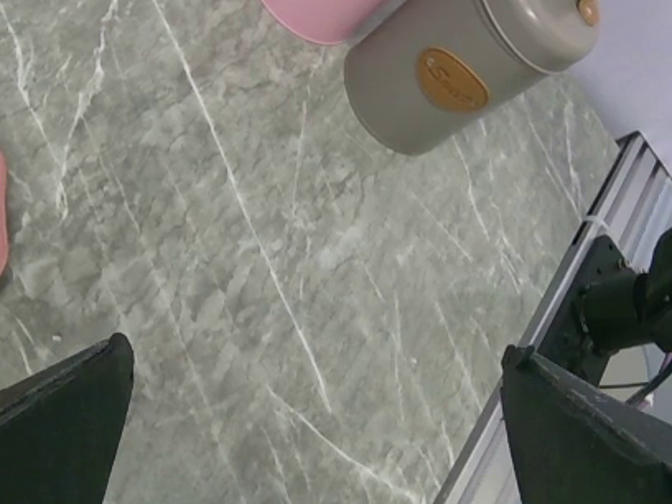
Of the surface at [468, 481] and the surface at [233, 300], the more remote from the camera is the surface at [468, 481].
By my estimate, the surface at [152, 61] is 42.0 cm from the camera.
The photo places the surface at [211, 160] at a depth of 42.2 cm.
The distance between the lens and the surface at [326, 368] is 42.5 cm.
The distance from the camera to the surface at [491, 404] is 50.4 cm.
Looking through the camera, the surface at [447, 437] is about 46.7 cm away.
